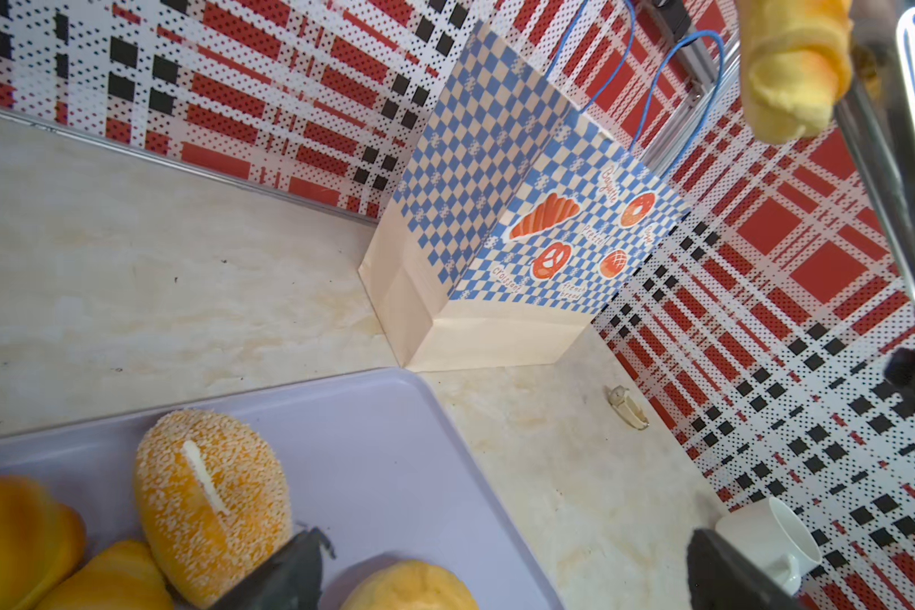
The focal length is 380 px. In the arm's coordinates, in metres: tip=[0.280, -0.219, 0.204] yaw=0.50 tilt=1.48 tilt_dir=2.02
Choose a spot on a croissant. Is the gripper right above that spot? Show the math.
Croissant: at (797, 34)
Where the gripper would land: below the image
Error right in the image ≈ 0.038 m
Error up in the image ≈ 0.130 m
Image right, in the arm's axes = (cos(yaw), sin(yaw)) = (cos(0.50), sin(0.50)) = (0.878, 0.479)
Image up, in the arm's axes = (-sin(yaw), cos(yaw)) = (-0.479, 0.878)
Move = error right × image right + error up × image up = 0.038 × (0.878, 0.479) + 0.130 × (-0.479, 0.878) = (-0.029, 0.132) m
Goal = tip + move = (0.280, -0.219) + (-0.029, 0.132) = (0.251, -0.087) m
Distance to move = √((-0.029)² + 0.132²) = 0.135 m
Lined up (within 0.02 m)? 0.135 ≥ 0.02, so no
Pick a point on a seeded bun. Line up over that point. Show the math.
Seeded bun: at (212, 496)
Where the gripper would land: below the image
Error right in the image ≈ -0.082 m
Error up in the image ≈ 0.069 m
Image right, in the arm's axes = (cos(yaw), sin(yaw)) = (cos(0.50), sin(0.50)) = (0.878, 0.479)
Image up, in the arm's axes = (-sin(yaw), cos(yaw)) = (-0.479, 0.878)
Move = error right × image right + error up × image up = -0.082 × (0.878, 0.479) + 0.069 × (-0.479, 0.878) = (-0.105, 0.021) m
Goal = tip + move = (0.280, -0.219) + (-0.105, 0.021) = (0.175, -0.198) m
Distance to move = √((-0.105)² + 0.021²) = 0.107 m
Lined up already (within 0.02 m)? 0.107 ≥ 0.02, so no
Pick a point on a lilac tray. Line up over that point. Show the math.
Lilac tray: at (386, 481)
Where the gripper would land: below the image
Error right in the image ≈ 0.010 m
Error up in the image ≈ 0.145 m
Image right, in the arm's axes = (cos(yaw), sin(yaw)) = (cos(0.50), sin(0.50)) = (0.878, 0.479)
Image up, in the arm's axes = (-sin(yaw), cos(yaw)) = (-0.479, 0.878)
Move = error right × image right + error up × image up = 0.010 × (0.878, 0.479) + 0.145 × (-0.479, 0.878) = (-0.061, 0.132) m
Goal = tip + move = (0.280, -0.219) + (-0.061, 0.132) = (0.219, -0.087) m
Distance to move = √((-0.061)² + 0.132²) = 0.145 m
Lined up already (within 0.02 m)? 0.145 ≥ 0.02, so no
